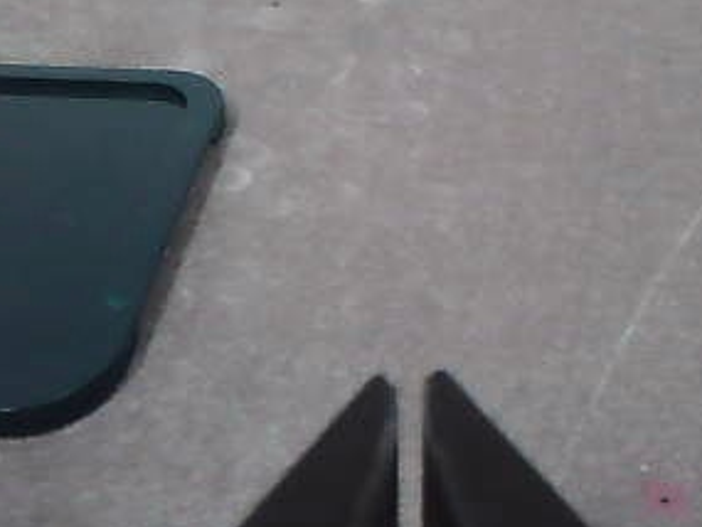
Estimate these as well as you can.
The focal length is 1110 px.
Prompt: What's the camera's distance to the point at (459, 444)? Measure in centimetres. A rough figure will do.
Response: I'd say 10cm.

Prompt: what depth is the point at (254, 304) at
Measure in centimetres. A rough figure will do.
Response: Depth: 31cm.

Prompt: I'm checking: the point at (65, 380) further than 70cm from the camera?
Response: no

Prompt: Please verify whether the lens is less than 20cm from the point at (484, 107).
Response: no

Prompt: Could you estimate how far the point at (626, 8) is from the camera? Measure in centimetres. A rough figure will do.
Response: It's roughly 45cm from the lens.

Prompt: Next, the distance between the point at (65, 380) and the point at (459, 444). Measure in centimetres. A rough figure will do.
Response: Estimated: 20cm.

